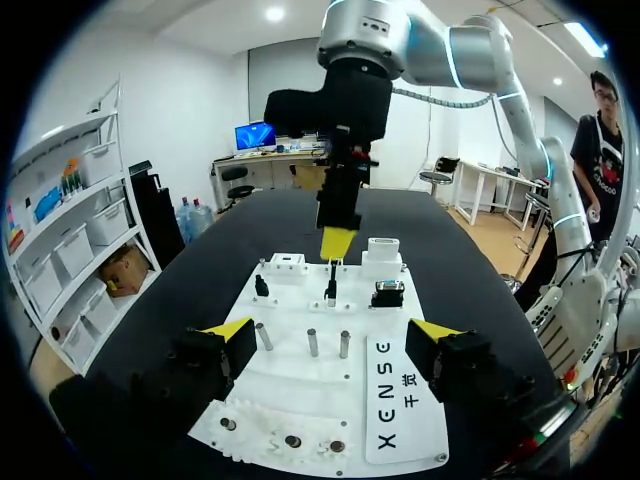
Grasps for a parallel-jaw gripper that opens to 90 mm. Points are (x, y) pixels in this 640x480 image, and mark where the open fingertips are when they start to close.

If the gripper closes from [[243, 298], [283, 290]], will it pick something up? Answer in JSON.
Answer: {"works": true}

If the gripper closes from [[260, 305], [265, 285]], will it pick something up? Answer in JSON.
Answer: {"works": true}

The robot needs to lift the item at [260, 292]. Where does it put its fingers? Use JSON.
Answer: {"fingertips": [[241, 297], [286, 291]]}

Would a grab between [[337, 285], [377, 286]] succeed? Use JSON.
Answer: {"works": false, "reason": "finger_hits_object"}

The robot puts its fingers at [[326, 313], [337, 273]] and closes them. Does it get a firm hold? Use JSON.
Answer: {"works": true}

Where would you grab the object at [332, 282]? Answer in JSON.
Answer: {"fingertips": [[318, 291], [344, 291]]}

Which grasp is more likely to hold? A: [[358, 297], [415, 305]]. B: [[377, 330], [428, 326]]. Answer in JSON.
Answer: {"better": "A", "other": "misses"}

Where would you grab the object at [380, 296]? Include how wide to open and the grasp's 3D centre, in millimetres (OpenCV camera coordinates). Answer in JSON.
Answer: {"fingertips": [[361, 305], [409, 298]], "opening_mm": 64, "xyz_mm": [71, 72, 250]}

